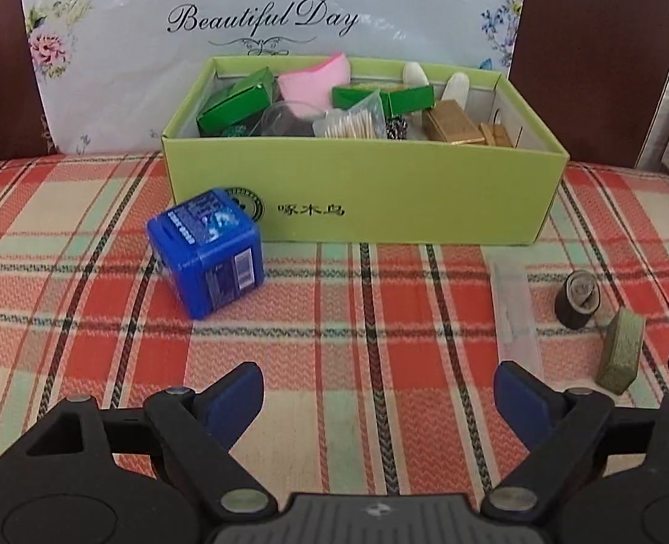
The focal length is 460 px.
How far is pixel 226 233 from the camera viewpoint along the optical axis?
263mm

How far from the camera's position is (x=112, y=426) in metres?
0.089

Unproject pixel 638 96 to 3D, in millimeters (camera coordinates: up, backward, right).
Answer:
(201, -407, 344)

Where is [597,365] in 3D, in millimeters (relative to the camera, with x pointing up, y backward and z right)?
(-66, -271, 179)

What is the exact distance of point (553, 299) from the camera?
12.30 inches

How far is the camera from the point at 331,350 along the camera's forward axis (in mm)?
274

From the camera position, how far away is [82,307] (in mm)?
284

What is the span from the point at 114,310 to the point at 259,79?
206 millimetres

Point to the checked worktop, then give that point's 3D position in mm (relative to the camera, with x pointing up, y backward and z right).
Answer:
[384, 308], at (-24, -298, 32)

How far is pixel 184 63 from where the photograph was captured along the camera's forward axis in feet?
1.256

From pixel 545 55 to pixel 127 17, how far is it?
40.7cm

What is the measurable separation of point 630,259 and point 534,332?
0.148 meters

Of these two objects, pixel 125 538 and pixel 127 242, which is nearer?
pixel 125 538

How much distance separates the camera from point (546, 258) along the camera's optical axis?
0.341 m

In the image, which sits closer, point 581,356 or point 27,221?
point 581,356

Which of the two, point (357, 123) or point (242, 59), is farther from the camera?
point (242, 59)

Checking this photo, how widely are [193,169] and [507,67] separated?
31.4cm

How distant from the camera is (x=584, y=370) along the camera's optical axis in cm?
26.7
